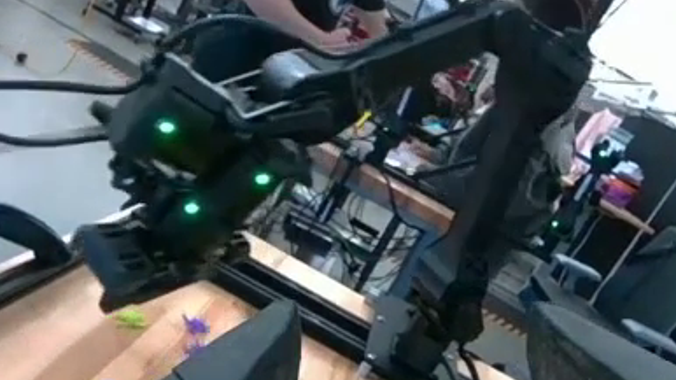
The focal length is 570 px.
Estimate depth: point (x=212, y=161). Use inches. Maybe 16.7 in.
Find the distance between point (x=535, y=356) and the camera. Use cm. About 9.8 cm from the camera.
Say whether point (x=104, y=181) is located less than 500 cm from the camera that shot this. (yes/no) yes
